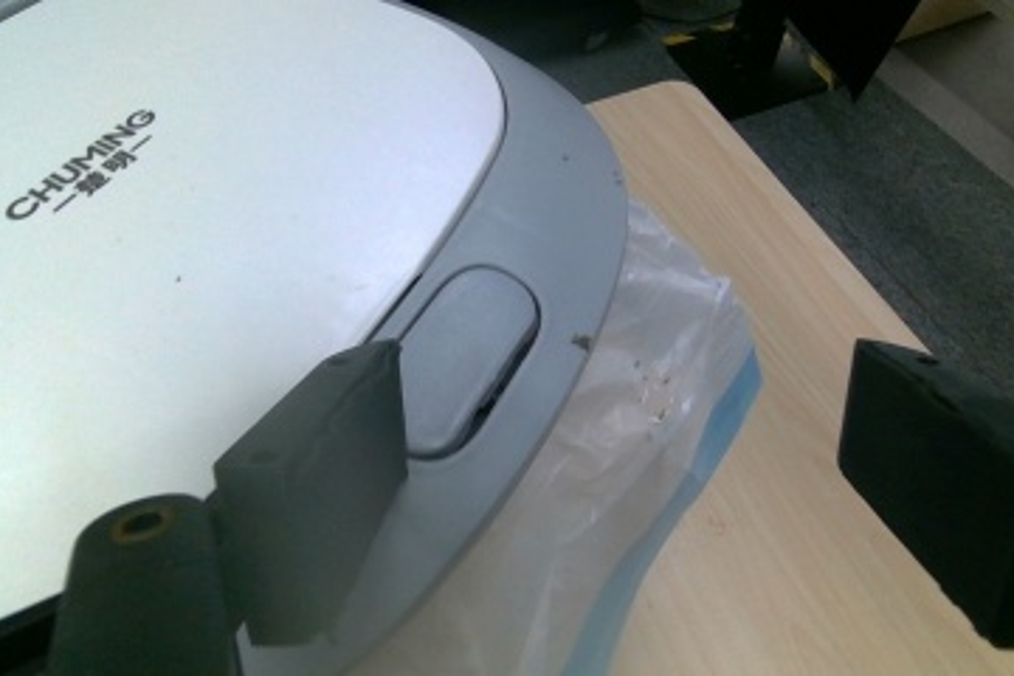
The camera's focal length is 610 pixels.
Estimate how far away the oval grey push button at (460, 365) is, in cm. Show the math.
True size ≈ 2.1 cm
Edge pixels: (409, 328), (497, 393)
Size in the image = √((497 − 409)² + (393 − 328)²) = 109 px
Depth = focal length × true size ÷ size in the image = 610 × 2.1 ÷ 109 = 11.8 cm
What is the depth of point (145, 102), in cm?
14.3
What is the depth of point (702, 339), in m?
0.16
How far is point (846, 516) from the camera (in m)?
0.35
